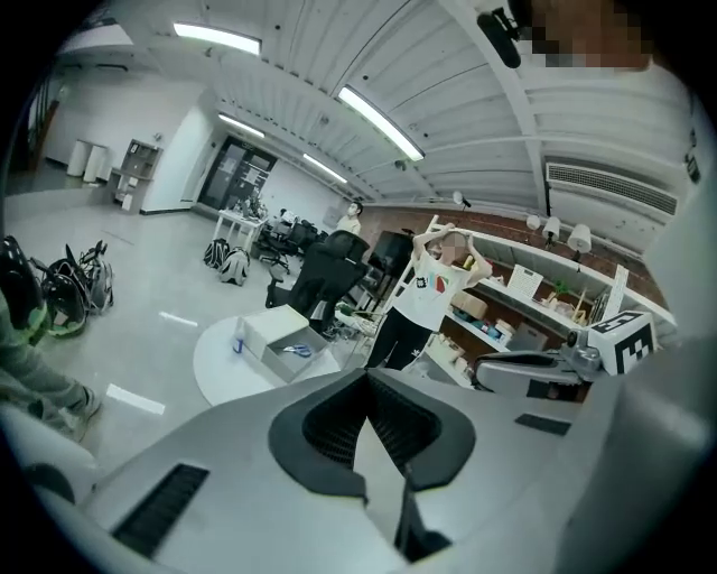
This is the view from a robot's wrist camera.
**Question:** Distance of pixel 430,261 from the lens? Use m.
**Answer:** 1.069 m

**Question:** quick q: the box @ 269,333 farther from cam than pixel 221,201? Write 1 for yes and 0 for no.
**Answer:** 0

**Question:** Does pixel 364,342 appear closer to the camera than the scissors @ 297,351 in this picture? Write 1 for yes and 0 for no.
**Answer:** 0

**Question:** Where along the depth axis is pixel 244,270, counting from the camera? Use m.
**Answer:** 1.896 m

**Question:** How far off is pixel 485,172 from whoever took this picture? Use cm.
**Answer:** 173.9 cm

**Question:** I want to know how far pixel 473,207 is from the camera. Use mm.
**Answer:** 2219 mm

